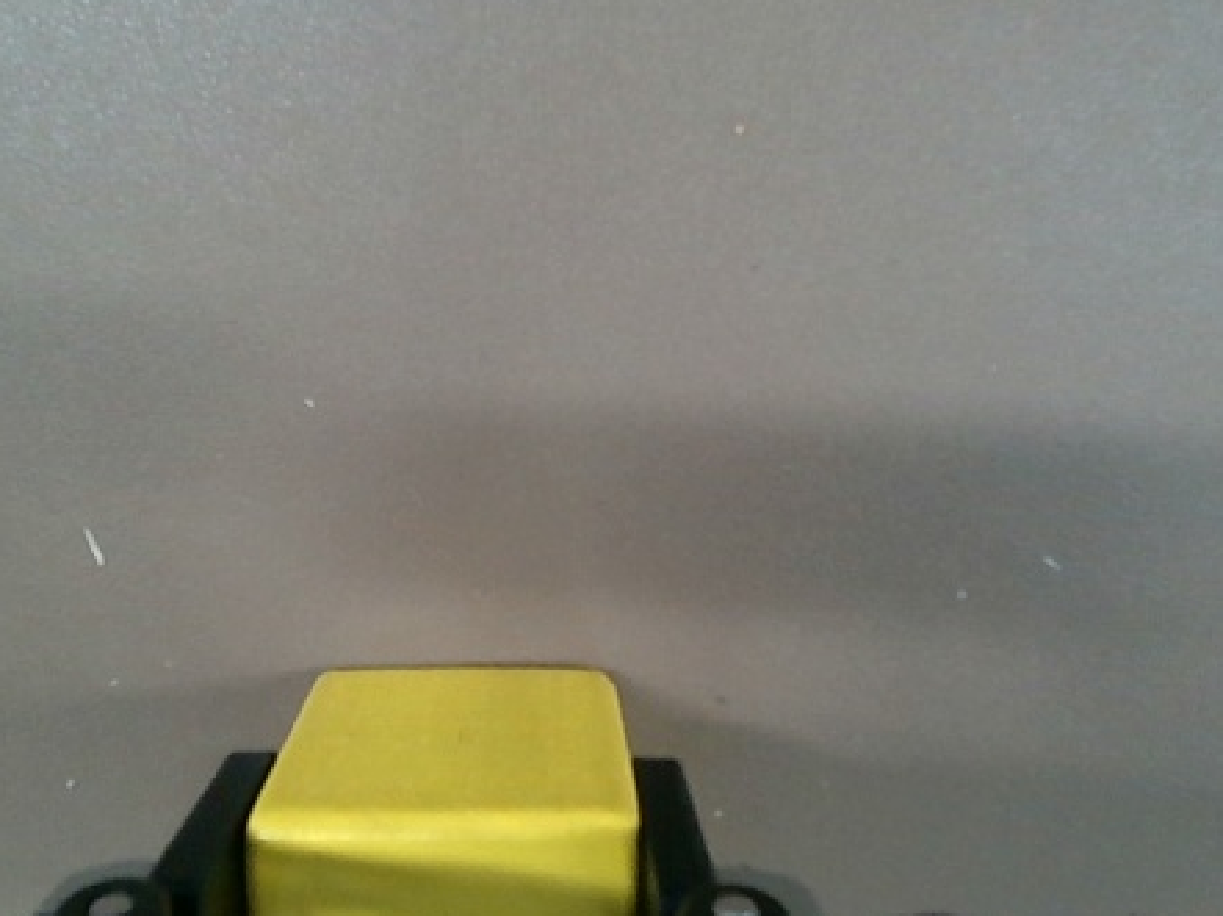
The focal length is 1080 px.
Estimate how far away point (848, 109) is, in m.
0.163
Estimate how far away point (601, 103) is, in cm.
16.3
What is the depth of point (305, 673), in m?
0.180
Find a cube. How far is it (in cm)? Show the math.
Location: (444, 853)
Endpoints: (250, 877), (637, 877)
Apparent span = 637 − 250 = 387 px
Physical span ≈ 4.8 cm
Depth = focal length × physical span / apparent span = 1080 × 4.8 / 387 = 13.4 cm
